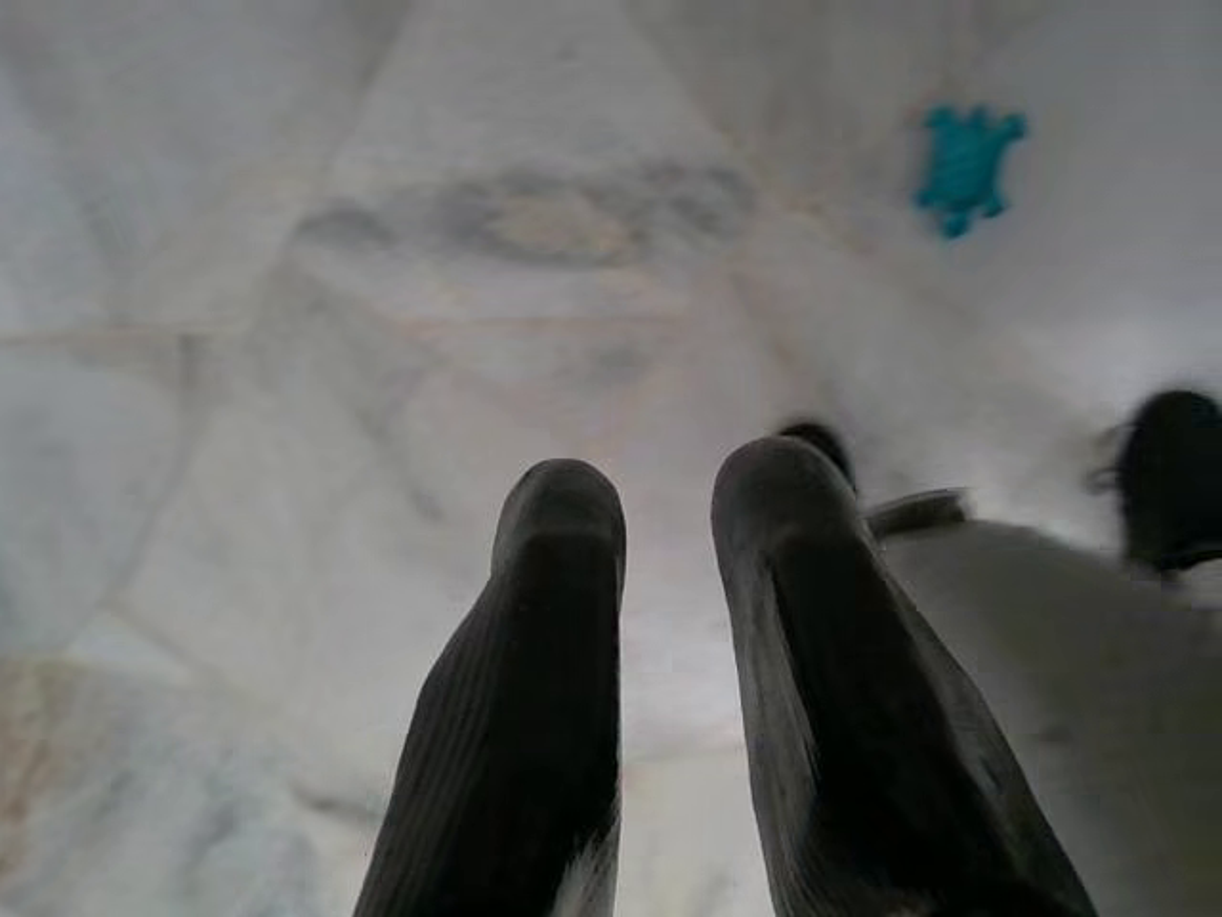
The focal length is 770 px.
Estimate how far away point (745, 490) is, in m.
0.089
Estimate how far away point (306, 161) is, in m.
0.642
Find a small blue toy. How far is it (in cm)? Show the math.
Pixel: (965, 163)
Endpoints: (961, 235), (977, 106)
Apparent size = √((977 - 961)² + (235 - 106)²) = 130 px
Real size ≈ 9.1 cm
Distance from the camera = focal length · real size / apparent size = 770 · 9.1 / 130 = 53.9 cm
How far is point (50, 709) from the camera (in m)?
0.779
